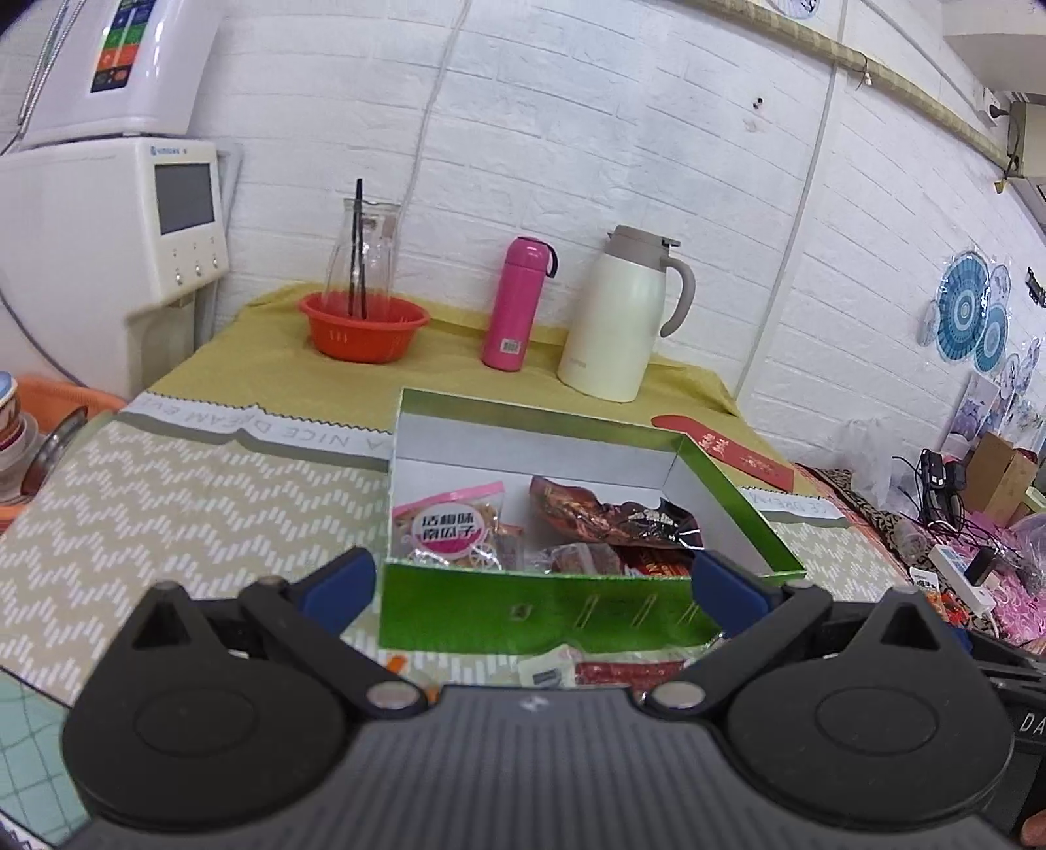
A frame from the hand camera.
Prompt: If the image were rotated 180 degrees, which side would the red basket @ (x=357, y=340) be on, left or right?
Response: right

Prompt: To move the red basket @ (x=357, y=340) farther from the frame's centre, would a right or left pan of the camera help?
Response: right

